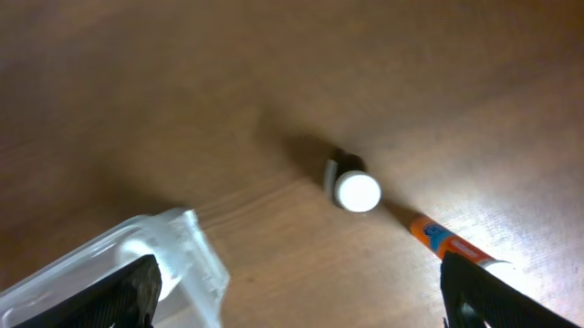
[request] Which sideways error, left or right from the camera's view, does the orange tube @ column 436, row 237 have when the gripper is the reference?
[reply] Right
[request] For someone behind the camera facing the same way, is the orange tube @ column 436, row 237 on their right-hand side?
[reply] Yes
